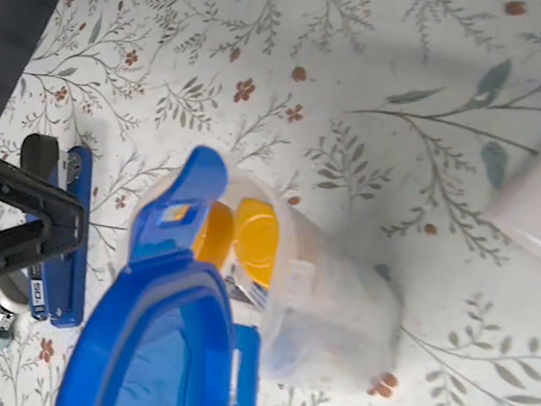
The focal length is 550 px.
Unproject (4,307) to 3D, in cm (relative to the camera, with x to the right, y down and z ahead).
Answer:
(-22.8, 8.7, 44.8)

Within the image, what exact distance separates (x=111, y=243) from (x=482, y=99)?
9.97 inches

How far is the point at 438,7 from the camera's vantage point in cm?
37.6

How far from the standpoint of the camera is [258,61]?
0.424 m

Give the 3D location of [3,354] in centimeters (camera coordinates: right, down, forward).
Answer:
(-23.5, 13.0, 45.9)

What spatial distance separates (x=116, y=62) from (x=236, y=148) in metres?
0.166

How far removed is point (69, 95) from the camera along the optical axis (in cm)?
51.9

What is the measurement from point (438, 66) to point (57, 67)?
350mm

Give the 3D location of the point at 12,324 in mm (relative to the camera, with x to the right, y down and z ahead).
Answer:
(-226, 104, 460)

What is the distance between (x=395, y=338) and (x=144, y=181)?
0.681 ft

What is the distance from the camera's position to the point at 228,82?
43.2 cm

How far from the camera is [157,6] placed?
49.4 centimetres

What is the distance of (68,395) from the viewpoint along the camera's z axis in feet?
0.291

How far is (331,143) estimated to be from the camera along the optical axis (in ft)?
1.247

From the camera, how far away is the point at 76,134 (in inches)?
19.54

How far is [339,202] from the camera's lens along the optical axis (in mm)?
365
